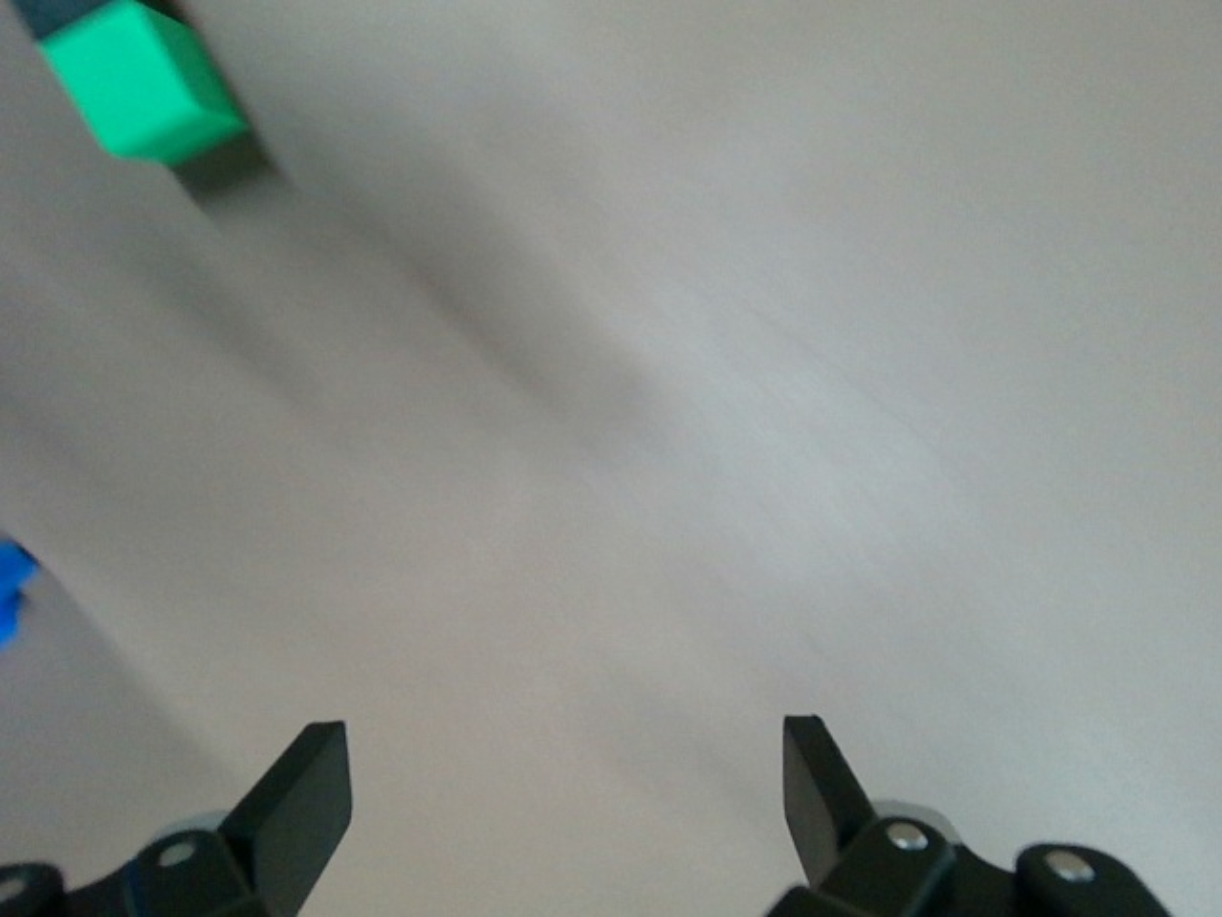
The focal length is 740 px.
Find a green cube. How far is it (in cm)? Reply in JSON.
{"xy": [142, 81], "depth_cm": 23.7}
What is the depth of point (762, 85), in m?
0.27
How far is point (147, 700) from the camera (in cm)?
34.1
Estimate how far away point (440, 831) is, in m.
0.37
